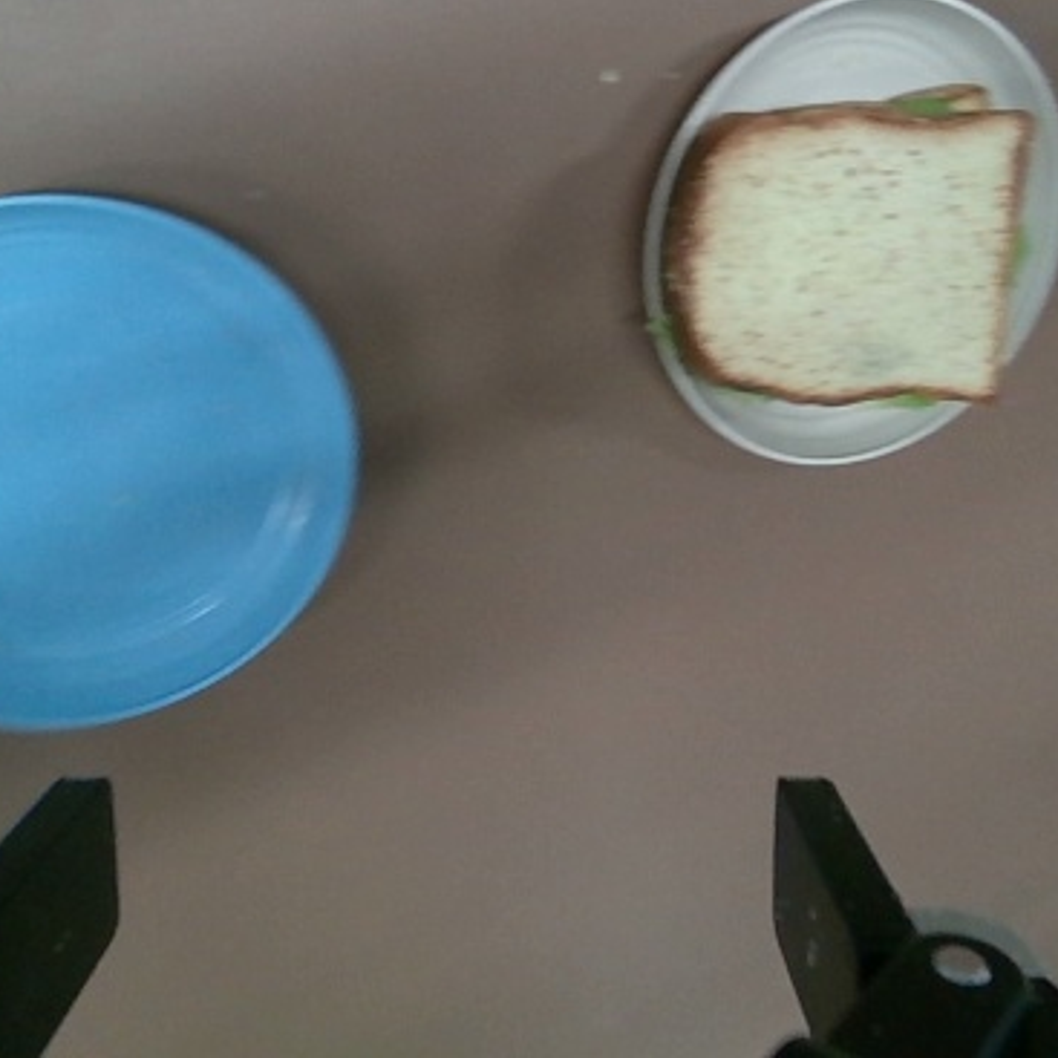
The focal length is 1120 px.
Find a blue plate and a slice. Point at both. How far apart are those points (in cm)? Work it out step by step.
Blue plate: at (38, 465), depth ≈ 39.9 cm
Slice: at (840, 237), depth ≈ 42.5 cm
Difference across the image ≈ 30.6 cm
Depth difference = 42.5 − 39.9 = 2.6 cm
Total distance = √(difference across the image² + depth difference²) = √(30.6² + 2.6²) = 30.7 cm
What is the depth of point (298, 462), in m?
0.423
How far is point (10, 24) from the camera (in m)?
0.358
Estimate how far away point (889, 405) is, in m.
0.500
